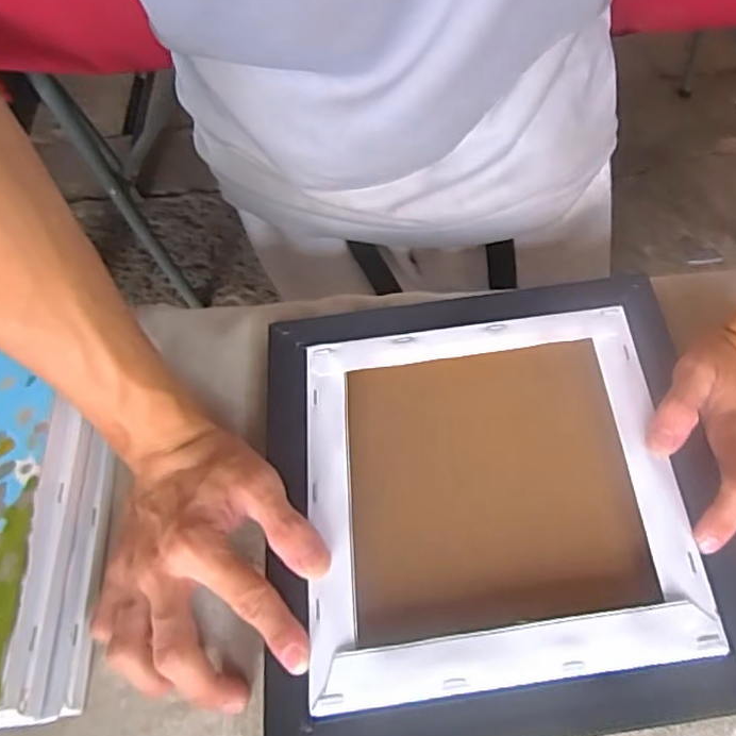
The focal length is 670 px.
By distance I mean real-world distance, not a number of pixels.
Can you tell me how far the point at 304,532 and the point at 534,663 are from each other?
0.422ft

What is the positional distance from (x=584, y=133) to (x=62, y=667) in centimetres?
45.4

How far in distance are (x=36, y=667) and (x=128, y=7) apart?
2.341 feet

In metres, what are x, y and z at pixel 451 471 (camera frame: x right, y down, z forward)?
(0.052, 0.058, 0.385)

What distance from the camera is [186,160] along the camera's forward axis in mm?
1629

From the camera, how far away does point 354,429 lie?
396 mm

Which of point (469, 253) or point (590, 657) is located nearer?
point (590, 657)

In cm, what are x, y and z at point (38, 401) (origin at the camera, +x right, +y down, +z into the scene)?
(-16.9, 1.5, 38.6)

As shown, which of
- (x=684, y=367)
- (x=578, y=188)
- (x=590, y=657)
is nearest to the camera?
(x=590, y=657)

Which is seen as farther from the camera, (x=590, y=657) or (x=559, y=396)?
(x=559, y=396)

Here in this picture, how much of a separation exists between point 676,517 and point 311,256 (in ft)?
1.22

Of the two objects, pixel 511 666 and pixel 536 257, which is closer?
pixel 511 666

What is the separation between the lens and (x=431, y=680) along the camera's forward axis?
32.4 centimetres

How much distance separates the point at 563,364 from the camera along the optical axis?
0.39 meters

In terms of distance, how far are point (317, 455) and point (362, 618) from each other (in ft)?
0.30

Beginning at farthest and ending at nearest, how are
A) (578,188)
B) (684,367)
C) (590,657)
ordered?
(578,188), (684,367), (590,657)

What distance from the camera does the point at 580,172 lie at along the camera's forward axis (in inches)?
18.73

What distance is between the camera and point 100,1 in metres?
0.77

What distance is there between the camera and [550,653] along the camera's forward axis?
319 mm

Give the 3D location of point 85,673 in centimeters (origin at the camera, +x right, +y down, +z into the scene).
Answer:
(-13.8, 15.4, 37.9)

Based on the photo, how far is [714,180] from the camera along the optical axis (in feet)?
4.44

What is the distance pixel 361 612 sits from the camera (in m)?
0.35

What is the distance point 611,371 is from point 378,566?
6.77 inches
